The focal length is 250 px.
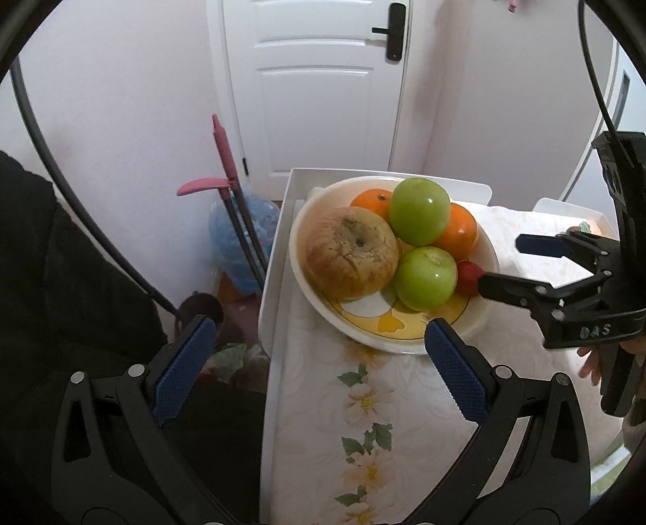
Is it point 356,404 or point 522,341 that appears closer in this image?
point 356,404

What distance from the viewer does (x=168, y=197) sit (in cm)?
67.7

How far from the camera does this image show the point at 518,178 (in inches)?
19.34

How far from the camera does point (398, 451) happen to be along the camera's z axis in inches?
4.99

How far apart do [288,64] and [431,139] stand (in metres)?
0.750

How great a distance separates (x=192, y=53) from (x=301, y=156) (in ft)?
2.425

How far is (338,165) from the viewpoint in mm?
1230

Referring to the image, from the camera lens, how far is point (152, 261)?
61.0 centimetres

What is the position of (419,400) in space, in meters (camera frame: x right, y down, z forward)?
(0.074, 0.117, 0.152)

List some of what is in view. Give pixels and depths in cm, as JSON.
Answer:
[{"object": "green apple", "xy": [425, 278], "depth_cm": 16.7}]

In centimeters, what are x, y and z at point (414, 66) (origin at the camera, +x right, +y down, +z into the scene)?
(39.1, -76.4, 78.8)

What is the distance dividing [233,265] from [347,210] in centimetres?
78.4

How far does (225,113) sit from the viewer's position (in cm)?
97.7

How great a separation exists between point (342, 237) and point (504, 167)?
0.678 meters

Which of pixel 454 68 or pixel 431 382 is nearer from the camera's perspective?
pixel 431 382

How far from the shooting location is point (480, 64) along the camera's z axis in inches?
20.95

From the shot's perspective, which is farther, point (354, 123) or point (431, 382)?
point (354, 123)

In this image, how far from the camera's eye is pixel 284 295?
20.7 centimetres
